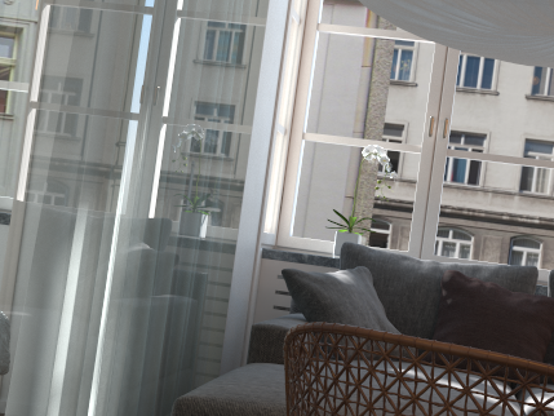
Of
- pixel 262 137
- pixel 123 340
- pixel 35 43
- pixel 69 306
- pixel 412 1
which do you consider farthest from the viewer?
pixel 262 137

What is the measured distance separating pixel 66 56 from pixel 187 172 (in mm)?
1210

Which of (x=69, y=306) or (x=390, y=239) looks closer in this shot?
(x=69, y=306)

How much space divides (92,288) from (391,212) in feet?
197

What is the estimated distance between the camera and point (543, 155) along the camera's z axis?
5943 centimetres

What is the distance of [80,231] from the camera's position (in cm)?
265

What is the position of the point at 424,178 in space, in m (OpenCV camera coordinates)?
(0.69, -0.14, 5.38)

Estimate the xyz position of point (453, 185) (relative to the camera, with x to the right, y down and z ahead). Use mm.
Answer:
(9471, -1207, 61356)

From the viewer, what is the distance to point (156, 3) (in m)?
3.03

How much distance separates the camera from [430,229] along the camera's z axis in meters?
5.36

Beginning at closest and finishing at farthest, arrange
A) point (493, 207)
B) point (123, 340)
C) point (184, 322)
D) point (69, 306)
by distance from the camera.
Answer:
point (69, 306) < point (123, 340) < point (184, 322) < point (493, 207)

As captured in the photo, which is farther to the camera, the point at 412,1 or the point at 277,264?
the point at 277,264

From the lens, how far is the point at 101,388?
297 cm

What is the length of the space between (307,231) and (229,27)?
59.4 metres

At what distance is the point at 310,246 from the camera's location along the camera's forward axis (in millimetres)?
5448

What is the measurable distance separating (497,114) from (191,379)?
58174 millimetres

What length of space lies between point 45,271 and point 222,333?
82.2 inches

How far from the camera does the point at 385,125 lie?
63213mm

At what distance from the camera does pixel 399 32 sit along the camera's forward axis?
5453mm

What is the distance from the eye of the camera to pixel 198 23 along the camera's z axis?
3494 mm

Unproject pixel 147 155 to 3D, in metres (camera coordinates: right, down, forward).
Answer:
(-0.35, -0.14, 3.12)

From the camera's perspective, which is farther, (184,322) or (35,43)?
(184,322)

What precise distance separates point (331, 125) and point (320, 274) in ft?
194
